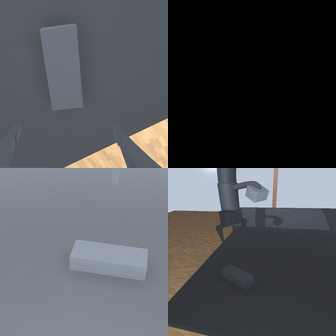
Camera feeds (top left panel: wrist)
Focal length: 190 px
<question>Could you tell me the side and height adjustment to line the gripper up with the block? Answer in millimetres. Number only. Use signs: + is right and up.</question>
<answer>-1, 3</answer>
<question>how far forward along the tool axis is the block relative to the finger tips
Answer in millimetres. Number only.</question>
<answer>158</answer>
